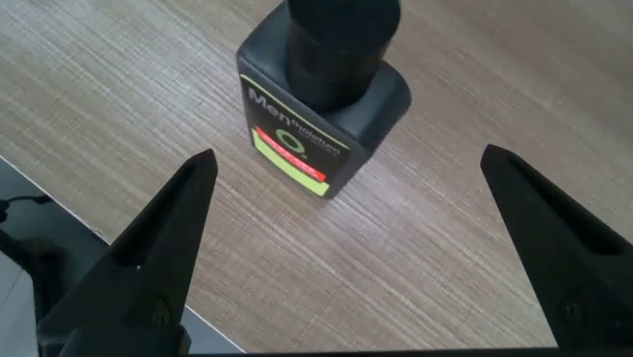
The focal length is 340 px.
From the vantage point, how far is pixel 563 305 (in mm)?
77

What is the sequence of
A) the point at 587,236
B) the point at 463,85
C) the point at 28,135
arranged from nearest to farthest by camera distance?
the point at 587,236, the point at 28,135, the point at 463,85

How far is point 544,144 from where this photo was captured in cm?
25.1

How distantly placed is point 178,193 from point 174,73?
0.520ft

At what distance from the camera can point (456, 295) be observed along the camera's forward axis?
216 mm

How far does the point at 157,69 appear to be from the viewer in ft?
0.745

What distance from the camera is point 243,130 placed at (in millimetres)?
224

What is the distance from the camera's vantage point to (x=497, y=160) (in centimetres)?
10.7

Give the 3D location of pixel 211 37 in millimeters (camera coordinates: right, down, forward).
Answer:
(-73, -98, 237)

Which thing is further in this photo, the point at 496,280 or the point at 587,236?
the point at 496,280

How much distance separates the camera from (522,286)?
8.79 inches

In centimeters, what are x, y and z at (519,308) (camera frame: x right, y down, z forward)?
(13.3, 8.5, 21.9)

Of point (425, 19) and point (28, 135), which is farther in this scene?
point (425, 19)

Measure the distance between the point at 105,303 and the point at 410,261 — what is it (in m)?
0.186

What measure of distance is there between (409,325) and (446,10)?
23.6 cm

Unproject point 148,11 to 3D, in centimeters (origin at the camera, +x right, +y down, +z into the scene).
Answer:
(-11.7, -11.6, 23.6)

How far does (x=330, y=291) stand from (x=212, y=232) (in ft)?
0.260

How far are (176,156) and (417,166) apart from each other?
15.9 centimetres

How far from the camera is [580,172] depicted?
24.9 centimetres

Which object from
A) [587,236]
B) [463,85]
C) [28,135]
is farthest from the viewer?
[463,85]

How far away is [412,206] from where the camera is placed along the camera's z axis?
8.93 inches

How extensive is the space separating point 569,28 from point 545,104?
78mm

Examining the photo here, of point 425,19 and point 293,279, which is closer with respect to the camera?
point 293,279
